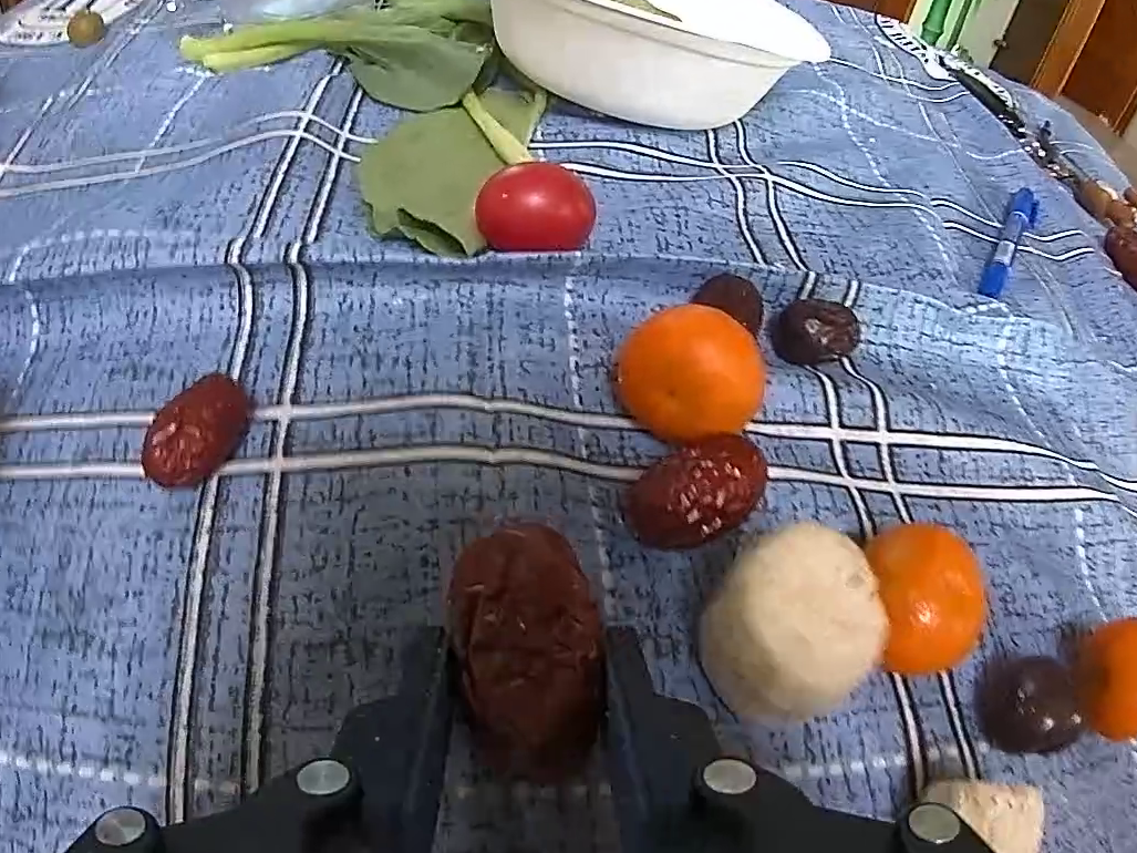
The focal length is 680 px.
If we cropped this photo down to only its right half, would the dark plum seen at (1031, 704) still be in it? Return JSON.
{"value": "yes"}
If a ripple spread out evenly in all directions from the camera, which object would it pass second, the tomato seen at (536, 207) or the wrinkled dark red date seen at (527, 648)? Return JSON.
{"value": "the tomato"}
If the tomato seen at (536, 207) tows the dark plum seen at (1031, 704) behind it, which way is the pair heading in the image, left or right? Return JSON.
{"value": "left"}
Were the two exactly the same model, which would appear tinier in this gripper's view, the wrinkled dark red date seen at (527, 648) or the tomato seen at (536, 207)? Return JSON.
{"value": "the tomato"}
